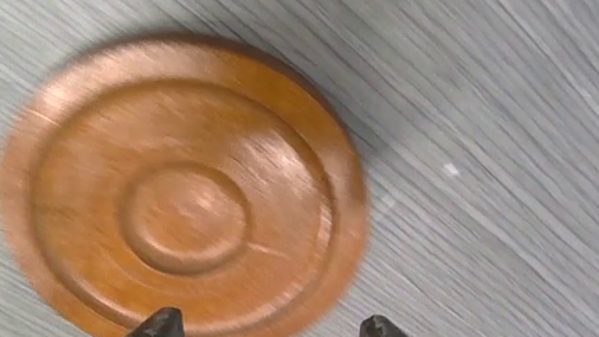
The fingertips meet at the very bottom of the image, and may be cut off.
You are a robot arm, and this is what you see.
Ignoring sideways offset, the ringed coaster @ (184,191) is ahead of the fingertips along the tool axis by 45 mm.
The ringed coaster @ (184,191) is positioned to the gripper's left.
